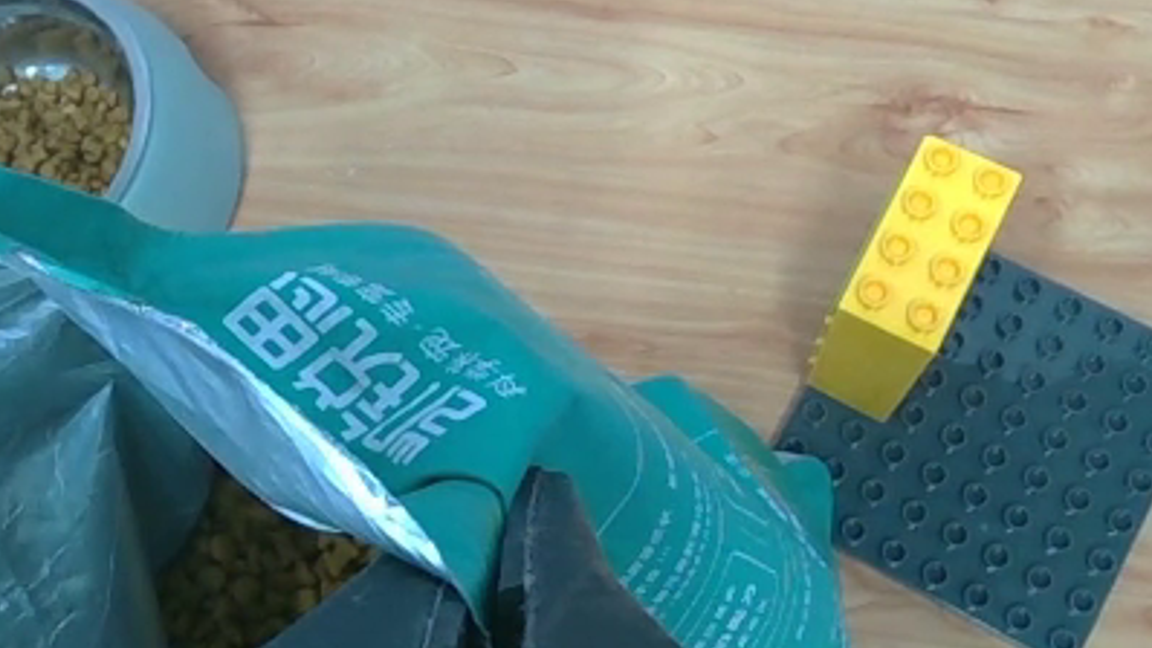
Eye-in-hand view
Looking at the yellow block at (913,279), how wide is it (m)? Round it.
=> 0.03m
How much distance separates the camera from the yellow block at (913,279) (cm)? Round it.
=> 37cm
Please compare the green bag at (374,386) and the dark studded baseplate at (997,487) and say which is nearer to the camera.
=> the green bag
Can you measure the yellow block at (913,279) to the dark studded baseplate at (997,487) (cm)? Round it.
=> 12cm
